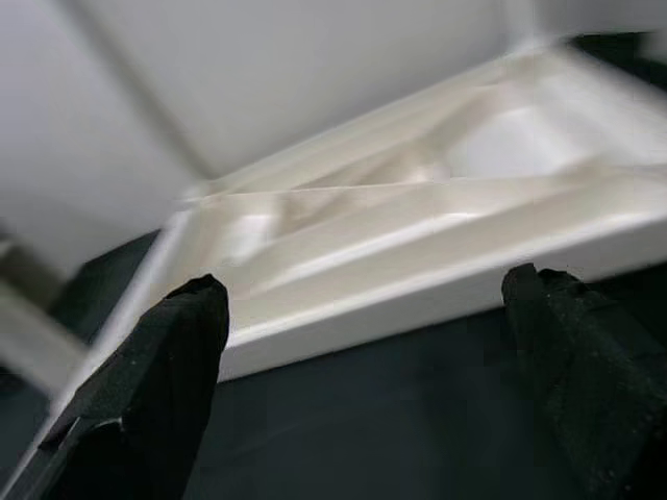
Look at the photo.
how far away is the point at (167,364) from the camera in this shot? Approx. 70 mm.
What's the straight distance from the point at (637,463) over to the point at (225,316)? Approx. 81 mm.
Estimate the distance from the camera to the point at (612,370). Approx. 63 mm.
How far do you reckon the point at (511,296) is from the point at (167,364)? Approx. 74 mm.
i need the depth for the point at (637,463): Approx. 60 mm.
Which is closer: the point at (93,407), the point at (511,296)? The point at (93,407).
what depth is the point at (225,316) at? Approx. 101 mm.
